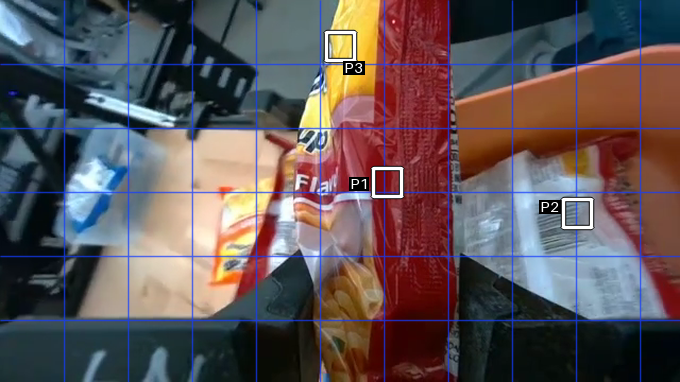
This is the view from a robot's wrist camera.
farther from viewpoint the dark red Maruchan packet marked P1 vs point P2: Point P2
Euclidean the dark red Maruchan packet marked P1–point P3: 1.5 inches
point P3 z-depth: 3.3 inches
